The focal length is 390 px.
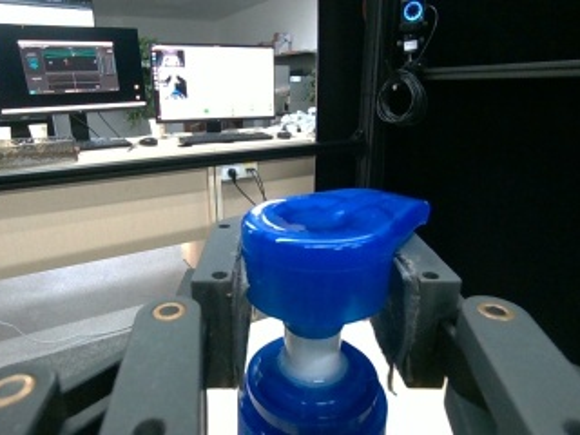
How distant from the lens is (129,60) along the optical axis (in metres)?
1.75

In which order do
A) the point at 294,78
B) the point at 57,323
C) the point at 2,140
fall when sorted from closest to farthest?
1. the point at 2,140
2. the point at 57,323
3. the point at 294,78

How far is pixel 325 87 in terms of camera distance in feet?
4.62

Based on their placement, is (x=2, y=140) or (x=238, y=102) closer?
(x=2, y=140)

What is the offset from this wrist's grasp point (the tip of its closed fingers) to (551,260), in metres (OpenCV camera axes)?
(0.718, 0.110, 0.993)

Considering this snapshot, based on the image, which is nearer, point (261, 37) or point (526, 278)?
point (526, 278)

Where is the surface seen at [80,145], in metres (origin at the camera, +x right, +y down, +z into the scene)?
(-0.919, -0.314, 1.687)

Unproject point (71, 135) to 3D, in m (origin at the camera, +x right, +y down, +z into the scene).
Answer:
(-1.030, -0.389, 1.809)

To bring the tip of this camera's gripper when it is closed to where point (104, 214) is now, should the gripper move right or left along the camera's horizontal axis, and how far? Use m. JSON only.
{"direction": "left", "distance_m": 0.748}

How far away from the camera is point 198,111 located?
1877 millimetres

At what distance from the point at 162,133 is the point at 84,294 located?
0.92 metres

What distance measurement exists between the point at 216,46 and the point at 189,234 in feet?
2.90

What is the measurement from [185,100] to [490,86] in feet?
4.20

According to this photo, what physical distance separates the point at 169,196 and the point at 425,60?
1101 mm

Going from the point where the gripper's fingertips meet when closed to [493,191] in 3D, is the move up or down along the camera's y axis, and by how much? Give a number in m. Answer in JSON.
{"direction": "up", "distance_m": 0.087}

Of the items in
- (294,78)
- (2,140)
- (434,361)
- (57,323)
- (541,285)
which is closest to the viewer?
(434,361)

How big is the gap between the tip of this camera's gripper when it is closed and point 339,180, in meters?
1.45

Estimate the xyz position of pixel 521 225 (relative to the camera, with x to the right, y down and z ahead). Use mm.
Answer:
(667, 24, 1157)

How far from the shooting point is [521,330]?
0.218 feet

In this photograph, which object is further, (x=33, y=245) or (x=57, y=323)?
(x=57, y=323)

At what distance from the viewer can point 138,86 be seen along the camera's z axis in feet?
5.92

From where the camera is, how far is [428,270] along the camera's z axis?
7.9cm

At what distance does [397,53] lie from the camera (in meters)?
1.33

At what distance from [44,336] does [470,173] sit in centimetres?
178.9

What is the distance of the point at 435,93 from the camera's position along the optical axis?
1301 mm

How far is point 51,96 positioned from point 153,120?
0.44 m

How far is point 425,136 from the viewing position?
136.5cm
